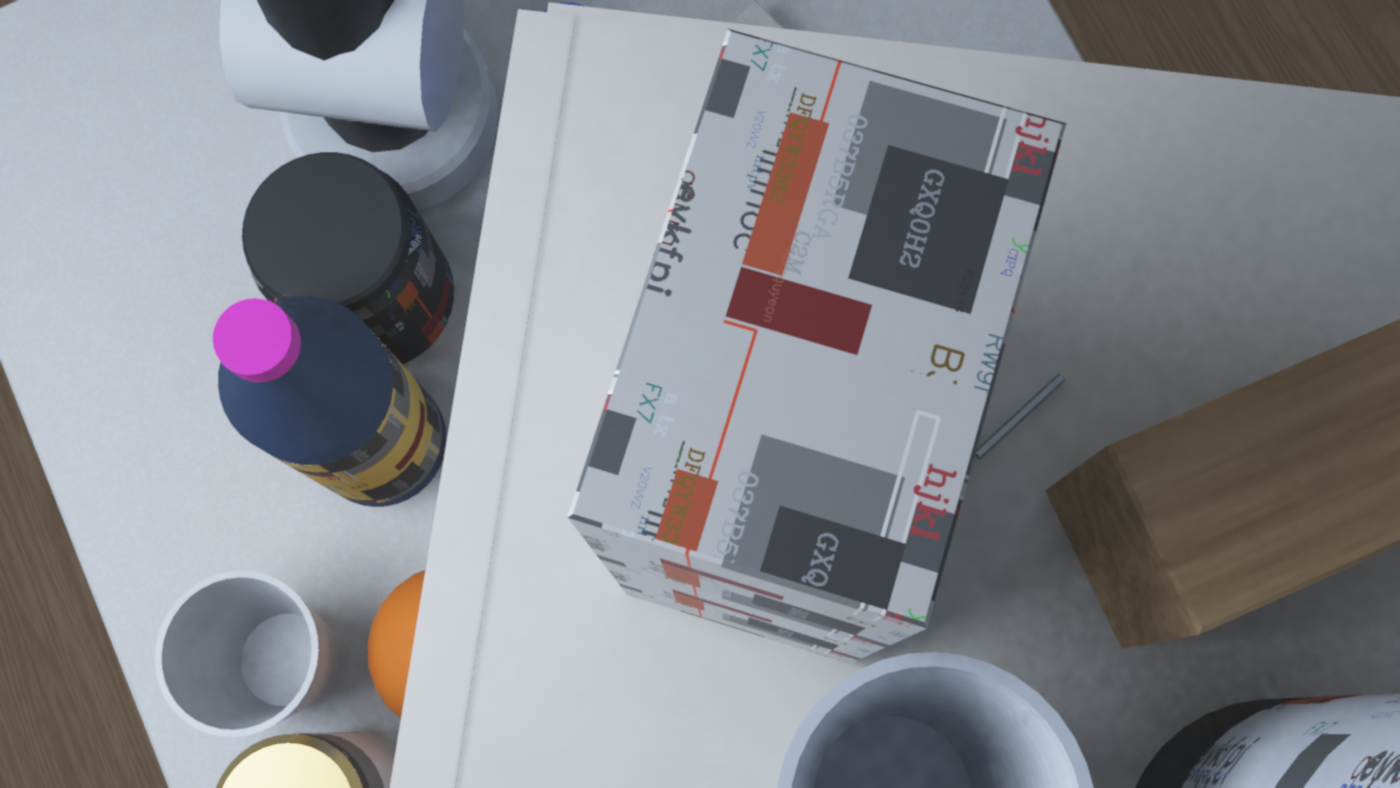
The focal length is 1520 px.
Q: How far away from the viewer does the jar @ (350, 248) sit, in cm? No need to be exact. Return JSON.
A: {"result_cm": 69}
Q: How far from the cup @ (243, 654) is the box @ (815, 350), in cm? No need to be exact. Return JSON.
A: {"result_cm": 58}
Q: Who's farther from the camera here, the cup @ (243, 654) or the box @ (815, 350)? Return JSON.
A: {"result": "cup"}
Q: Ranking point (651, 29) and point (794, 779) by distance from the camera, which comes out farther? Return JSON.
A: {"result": "point (651, 29)"}
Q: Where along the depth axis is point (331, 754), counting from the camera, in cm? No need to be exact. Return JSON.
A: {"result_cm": 64}
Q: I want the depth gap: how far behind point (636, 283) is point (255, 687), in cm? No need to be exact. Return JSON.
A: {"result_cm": 33}
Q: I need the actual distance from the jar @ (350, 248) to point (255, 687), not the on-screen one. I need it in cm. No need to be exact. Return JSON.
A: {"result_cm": 23}
